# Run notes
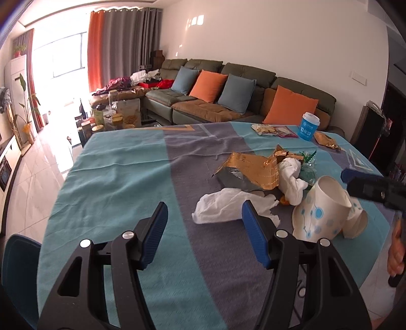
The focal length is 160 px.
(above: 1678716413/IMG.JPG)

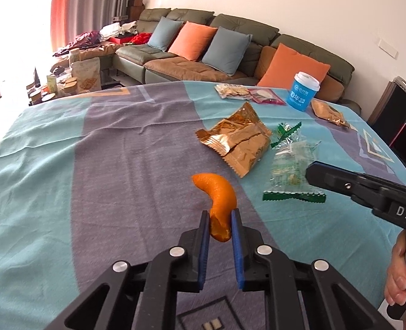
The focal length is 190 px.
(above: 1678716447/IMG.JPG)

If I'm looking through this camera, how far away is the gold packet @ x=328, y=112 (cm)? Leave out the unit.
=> 36.4
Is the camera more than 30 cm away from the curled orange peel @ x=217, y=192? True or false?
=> False
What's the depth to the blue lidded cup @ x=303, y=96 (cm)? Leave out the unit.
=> 32.8
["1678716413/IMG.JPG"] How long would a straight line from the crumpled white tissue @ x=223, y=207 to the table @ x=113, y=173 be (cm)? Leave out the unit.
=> 17.1
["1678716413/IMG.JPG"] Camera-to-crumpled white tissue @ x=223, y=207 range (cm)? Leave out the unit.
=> 15.9
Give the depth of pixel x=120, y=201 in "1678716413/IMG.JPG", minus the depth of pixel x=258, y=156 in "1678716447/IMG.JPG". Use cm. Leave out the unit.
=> -3.1
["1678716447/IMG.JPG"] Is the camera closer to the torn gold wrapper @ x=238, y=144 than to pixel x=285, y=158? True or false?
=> False
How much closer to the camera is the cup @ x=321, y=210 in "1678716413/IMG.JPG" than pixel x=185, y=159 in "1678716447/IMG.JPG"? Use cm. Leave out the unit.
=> 8.4
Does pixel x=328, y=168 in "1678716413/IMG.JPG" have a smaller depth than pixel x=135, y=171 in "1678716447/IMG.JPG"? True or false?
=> False
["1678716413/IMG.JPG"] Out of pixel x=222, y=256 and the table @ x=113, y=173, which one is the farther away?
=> table @ x=113, y=173
